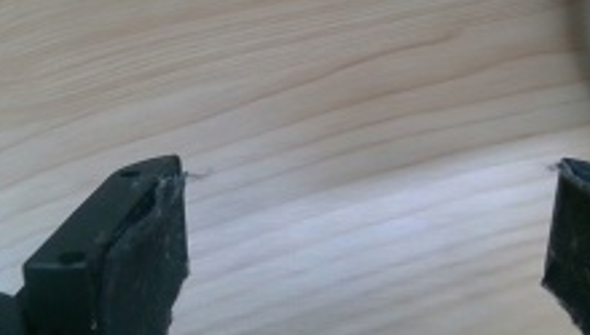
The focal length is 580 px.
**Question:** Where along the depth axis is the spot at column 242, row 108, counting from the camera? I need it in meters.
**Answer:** Roughly 0.165 m.

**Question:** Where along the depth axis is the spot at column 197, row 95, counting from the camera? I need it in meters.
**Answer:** Roughly 0.165 m.

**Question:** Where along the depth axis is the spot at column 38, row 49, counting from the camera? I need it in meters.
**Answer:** Roughly 0.167 m.

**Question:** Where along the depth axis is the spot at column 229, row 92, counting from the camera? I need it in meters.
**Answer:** Roughly 0.167 m.

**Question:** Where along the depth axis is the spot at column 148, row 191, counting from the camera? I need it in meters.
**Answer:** Roughly 0.083 m.

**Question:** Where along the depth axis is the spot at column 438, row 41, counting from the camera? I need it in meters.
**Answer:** Roughly 0.188 m.

